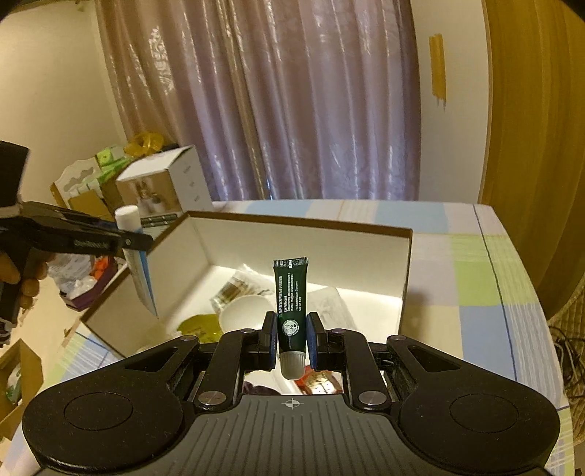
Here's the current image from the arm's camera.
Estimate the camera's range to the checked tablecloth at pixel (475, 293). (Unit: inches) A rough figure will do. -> 13 inches
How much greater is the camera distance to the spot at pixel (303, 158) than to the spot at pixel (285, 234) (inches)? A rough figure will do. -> 41 inches
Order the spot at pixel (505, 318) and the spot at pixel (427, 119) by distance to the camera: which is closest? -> the spot at pixel (505, 318)
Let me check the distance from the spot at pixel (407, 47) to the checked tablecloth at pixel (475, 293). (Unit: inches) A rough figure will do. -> 45 inches
